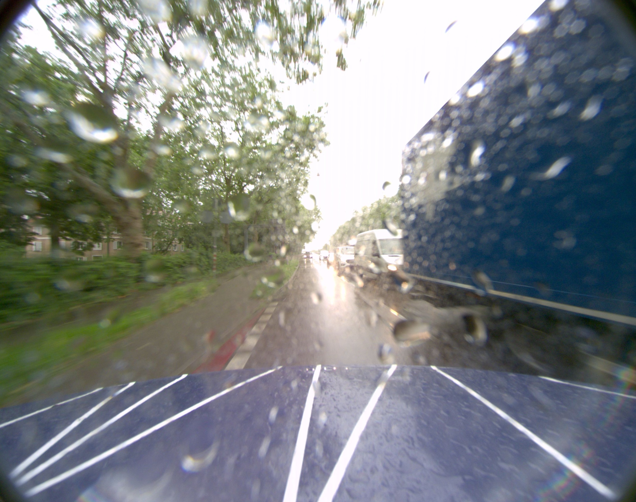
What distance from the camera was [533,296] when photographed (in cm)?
226

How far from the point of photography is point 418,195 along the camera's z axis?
171 inches

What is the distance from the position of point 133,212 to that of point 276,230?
59.7ft

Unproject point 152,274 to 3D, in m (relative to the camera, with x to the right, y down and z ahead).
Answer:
(-6.83, 0.87, 9.12)

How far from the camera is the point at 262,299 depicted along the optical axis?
752 cm

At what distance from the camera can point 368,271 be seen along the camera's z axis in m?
10.5

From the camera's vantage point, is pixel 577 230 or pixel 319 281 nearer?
pixel 577 230

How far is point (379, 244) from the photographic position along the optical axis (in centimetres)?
958

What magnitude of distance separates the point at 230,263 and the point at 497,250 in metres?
18.1

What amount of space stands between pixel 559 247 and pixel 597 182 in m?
0.57

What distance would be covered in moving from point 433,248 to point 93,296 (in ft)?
31.4

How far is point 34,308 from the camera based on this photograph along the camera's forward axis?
521 centimetres

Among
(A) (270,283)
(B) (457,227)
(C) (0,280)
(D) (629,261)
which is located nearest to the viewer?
(D) (629,261)

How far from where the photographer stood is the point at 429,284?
164 inches

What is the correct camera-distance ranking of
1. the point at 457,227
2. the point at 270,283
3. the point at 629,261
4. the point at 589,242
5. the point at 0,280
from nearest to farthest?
the point at 629,261
the point at 589,242
the point at 457,227
the point at 0,280
the point at 270,283

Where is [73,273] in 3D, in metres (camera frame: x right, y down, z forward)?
(-6.66, 0.55, 6.05)

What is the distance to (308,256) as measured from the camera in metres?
54.7

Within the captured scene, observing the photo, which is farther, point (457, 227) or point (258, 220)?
point (258, 220)

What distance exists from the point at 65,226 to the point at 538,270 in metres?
29.7

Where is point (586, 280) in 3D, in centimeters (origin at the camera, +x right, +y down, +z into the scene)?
(217, 22, 181)

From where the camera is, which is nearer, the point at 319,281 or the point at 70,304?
the point at 70,304

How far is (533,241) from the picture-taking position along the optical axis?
2238mm

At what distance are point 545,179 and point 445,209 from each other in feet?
4.84
